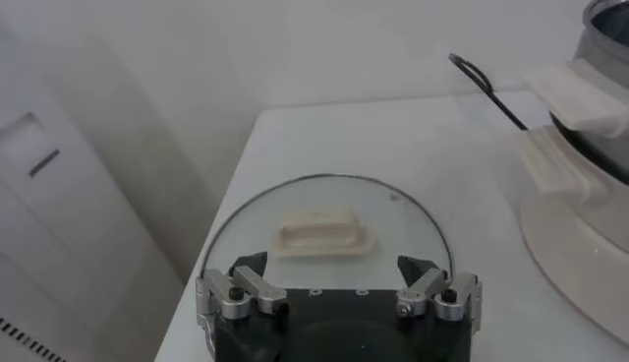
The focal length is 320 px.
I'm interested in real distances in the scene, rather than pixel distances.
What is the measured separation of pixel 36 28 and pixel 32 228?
1.189 ft

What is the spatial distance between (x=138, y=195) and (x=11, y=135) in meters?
0.392

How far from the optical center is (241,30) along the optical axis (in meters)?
0.545

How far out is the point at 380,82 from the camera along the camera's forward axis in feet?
1.940

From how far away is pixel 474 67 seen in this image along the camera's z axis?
56.5 centimetres

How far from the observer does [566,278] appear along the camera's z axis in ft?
0.916

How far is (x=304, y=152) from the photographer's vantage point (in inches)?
20.23

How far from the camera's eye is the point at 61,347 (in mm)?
477

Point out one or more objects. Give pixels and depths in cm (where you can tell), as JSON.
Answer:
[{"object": "glass lid", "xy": [324, 221]}, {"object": "steamer", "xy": [590, 149], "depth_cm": 23.1}]

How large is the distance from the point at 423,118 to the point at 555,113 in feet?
1.157

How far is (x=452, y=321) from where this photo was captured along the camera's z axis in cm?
14.4

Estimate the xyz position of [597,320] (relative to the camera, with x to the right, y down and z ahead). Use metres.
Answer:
(0.227, 0.111, 0.259)

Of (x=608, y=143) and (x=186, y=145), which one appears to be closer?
(x=608, y=143)

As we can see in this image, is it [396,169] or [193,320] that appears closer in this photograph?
[193,320]

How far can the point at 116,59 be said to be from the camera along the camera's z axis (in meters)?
0.587

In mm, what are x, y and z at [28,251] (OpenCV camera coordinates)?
(-392, 94, 437)

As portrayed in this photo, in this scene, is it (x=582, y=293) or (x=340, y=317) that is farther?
(x=582, y=293)

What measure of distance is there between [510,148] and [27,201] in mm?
683
